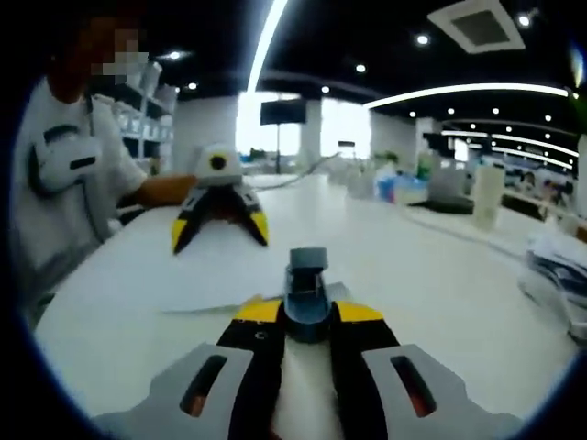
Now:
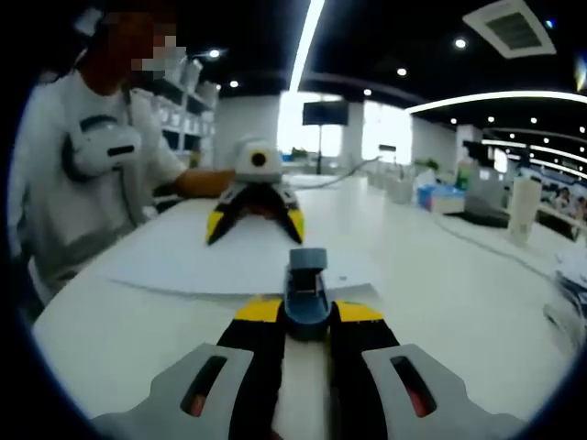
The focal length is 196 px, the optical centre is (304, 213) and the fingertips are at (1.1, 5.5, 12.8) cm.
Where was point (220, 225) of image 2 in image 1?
[184, 233]
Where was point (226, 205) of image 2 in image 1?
[188, 212]
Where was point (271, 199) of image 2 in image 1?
[232, 202]
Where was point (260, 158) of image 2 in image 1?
[219, 161]
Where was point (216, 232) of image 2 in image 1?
[181, 241]
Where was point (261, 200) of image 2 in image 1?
[223, 204]
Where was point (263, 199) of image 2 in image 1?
[225, 203]
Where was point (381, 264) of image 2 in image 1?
[349, 260]
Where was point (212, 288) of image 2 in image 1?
[182, 300]
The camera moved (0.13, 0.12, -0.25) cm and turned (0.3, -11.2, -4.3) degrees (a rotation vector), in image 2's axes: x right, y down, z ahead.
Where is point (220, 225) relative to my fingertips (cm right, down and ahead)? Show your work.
Match in image 1: (184, 233)
Lens distortion: too large to triangulate
Depth ≈ 24.1 cm
Right of the camera ≈ -11.1 cm
Down from the camera ≈ 1.6 cm
From the fingertips = (right, down, depth) - fingertips = (-11.1, 1.6, 24.1) - (1.1, 5.5, 12.8) = (-12.2, -3.9, 11.3) cm
Is that point where the fingertips would close? no
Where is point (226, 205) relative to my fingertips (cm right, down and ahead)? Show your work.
Match in image 1: (188, 212)
Lens distortion: too large to triangulate
Depth ≈ 25.7 cm
Right of the camera ≈ -10.9 cm
Down from the camera ≈ -1.0 cm
From the fingertips = (right, down, depth) - fingertips = (-10.9, -1.0, 25.7) - (1.1, 5.5, 12.8) = (-12.0, -6.5, 12.9) cm
Is that point where the fingertips would close? no
